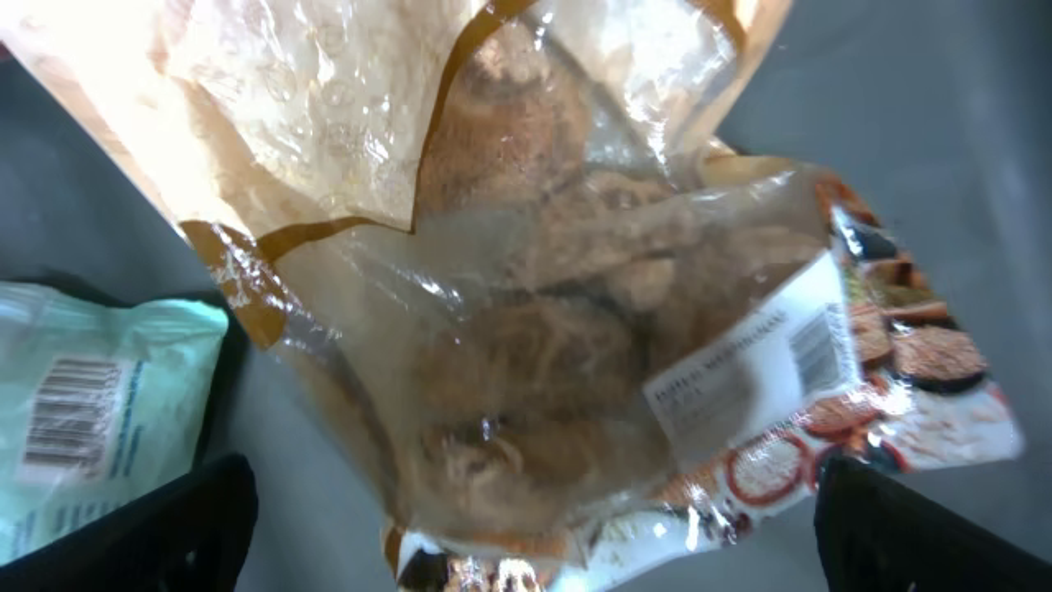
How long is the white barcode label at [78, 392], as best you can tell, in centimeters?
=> 2.8
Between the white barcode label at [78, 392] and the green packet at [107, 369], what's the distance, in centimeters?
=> 0.7
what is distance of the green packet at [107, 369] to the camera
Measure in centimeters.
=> 12.4
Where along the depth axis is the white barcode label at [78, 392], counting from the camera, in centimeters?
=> 12.2
